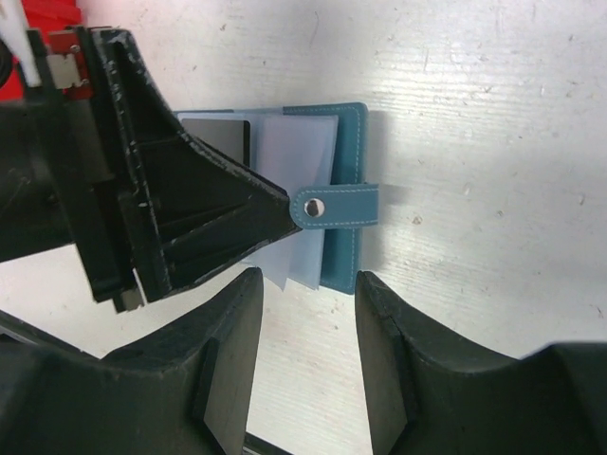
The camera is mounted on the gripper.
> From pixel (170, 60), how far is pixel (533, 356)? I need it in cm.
30.4
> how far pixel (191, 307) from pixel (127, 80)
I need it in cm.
21.7
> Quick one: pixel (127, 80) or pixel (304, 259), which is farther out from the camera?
pixel (304, 259)
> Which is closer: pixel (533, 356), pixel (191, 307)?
pixel (533, 356)
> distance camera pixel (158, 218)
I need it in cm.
16.8
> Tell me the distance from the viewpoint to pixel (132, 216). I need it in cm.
15.1
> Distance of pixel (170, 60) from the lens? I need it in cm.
28.8
